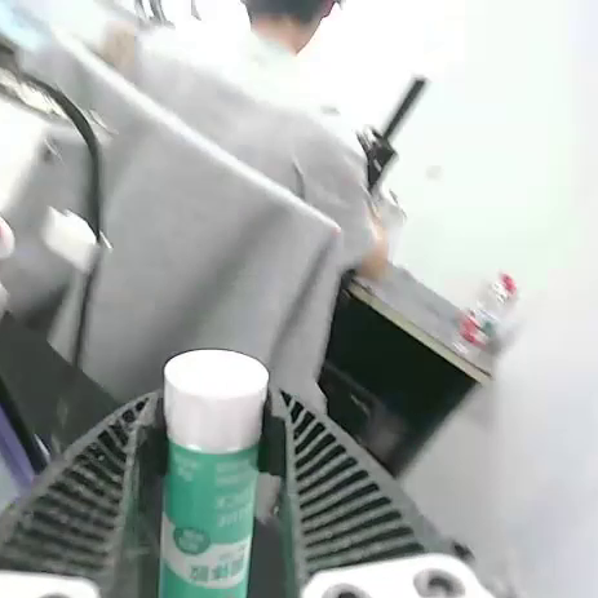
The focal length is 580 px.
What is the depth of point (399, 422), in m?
1.834
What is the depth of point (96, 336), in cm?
83.6
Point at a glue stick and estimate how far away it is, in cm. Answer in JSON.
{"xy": [213, 518], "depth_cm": 12.7}
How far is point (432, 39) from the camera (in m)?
2.220
